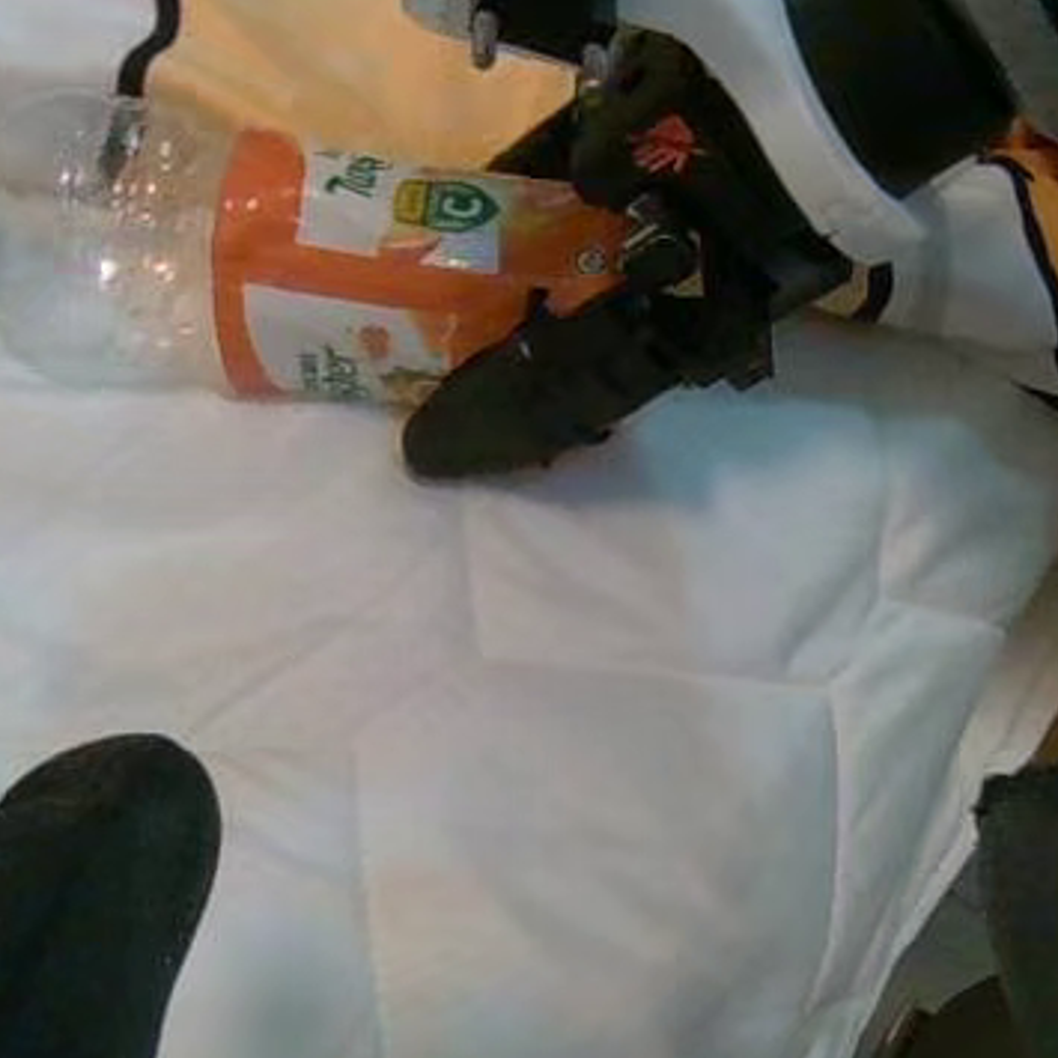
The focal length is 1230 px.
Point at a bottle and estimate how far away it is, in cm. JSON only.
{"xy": [141, 242], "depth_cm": 27.3}
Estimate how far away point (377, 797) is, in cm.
24.7
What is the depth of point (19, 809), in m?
0.085
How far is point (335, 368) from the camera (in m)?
0.272
